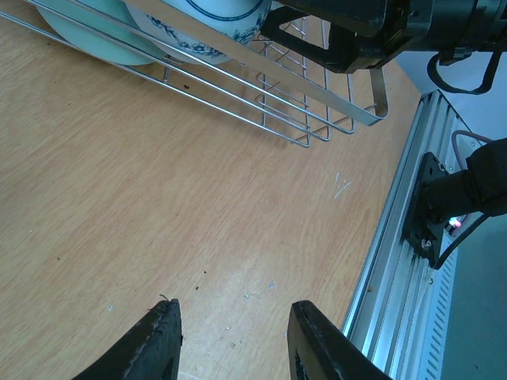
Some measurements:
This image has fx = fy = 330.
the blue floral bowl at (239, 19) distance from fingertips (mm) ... 218
